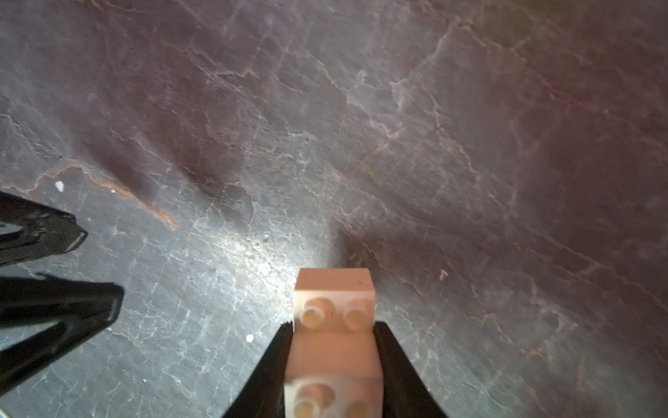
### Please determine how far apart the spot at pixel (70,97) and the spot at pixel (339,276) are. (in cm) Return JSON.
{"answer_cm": 19.2}

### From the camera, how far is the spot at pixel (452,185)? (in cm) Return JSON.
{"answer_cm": 12.9}

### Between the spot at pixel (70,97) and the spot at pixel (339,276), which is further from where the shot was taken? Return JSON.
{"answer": "spot at pixel (70,97)"}

